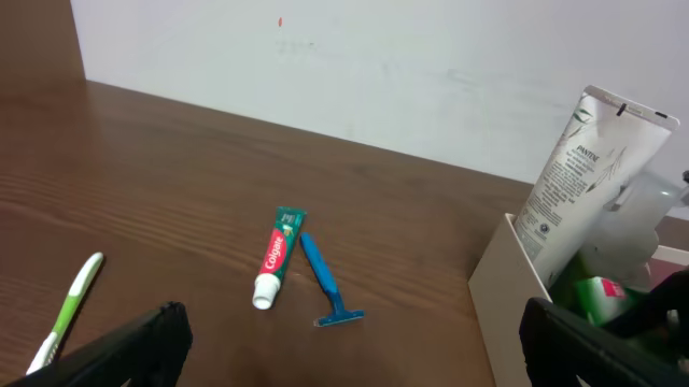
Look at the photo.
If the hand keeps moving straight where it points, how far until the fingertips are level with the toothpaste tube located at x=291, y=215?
Around 26.8 cm.
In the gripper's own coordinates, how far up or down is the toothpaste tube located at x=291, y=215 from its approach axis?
Down: 11.9 cm.
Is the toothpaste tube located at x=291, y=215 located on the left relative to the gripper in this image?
Yes.
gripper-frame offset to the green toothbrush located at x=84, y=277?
Left: 20.8 cm, down: 10.8 cm, forward: 14.6 cm.
